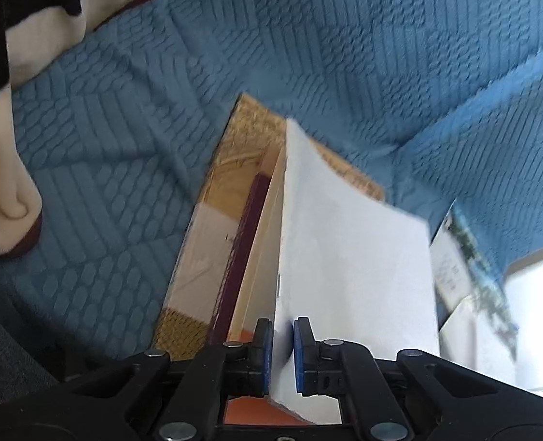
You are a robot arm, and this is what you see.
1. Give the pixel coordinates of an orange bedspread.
Not in view
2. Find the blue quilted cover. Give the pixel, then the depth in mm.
(335, 57), 392 millimeters
